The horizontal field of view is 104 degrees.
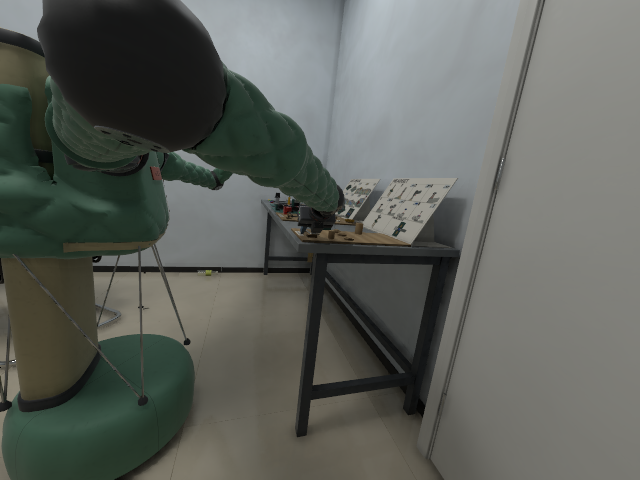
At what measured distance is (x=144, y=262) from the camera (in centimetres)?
233.6

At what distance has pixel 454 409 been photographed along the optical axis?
2.764 ft

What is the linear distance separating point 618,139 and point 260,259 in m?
2.507

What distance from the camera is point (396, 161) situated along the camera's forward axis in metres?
1.412

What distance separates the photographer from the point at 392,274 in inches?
55.13

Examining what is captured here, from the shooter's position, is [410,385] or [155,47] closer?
[155,47]

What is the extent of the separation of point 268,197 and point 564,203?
225.6cm

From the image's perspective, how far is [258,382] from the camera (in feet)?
3.975

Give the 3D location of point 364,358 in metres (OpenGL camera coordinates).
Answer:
(0.264, -0.702, -1.475)

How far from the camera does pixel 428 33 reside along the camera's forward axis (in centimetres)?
120.5

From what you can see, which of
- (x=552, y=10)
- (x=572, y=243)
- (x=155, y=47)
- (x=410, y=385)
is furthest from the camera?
(x=410, y=385)

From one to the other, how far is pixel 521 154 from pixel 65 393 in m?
1.511

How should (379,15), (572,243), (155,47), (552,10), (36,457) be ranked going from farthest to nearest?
(379,15) → (36,457) → (552,10) → (572,243) → (155,47)

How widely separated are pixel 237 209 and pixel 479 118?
82.47 inches

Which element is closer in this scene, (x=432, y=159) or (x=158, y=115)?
(x=158, y=115)

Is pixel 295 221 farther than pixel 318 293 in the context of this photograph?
Yes

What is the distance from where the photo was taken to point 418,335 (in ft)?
3.534

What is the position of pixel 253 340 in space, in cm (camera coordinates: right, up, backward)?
(-40.8, -61.6, -152.6)

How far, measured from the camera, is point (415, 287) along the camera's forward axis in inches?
47.75

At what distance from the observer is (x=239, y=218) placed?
8.167 feet

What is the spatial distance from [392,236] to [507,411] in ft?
2.084

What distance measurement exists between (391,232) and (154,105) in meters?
0.981

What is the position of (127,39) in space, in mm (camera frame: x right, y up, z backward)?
(-115, 120, -149)
